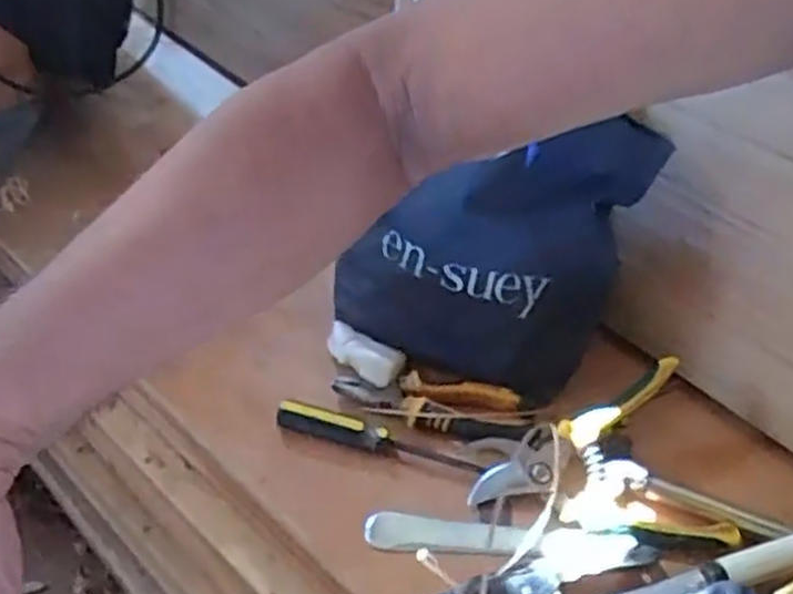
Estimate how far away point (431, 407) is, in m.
0.62
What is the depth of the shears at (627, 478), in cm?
57.2
